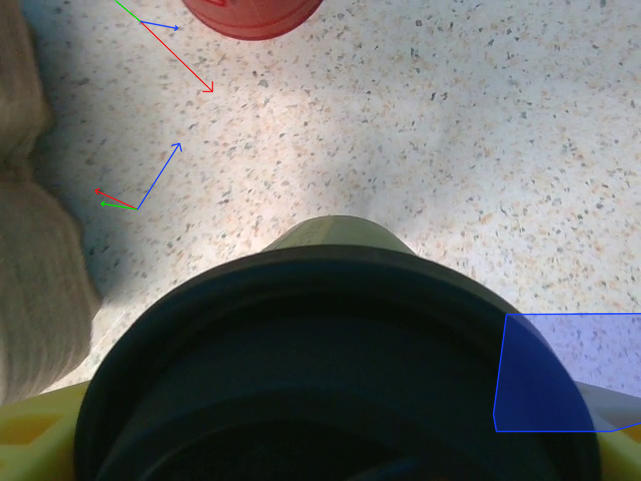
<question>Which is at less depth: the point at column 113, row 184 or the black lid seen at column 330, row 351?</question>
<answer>black lid seen at column 330, row 351</answer>
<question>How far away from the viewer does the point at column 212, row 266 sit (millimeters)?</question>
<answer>233</answer>
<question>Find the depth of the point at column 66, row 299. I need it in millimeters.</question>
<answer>172</answer>
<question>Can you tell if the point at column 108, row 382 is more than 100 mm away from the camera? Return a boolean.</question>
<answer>False</answer>
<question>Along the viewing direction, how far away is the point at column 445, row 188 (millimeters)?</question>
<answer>225</answer>
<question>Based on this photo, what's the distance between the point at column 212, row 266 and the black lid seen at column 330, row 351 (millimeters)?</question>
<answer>194</answer>
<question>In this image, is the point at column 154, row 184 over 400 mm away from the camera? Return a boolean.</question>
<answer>False</answer>
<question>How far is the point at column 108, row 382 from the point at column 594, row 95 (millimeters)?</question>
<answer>263</answer>
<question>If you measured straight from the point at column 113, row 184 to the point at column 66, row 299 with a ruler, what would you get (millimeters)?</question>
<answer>81</answer>
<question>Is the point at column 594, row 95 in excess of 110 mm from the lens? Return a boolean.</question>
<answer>True</answer>
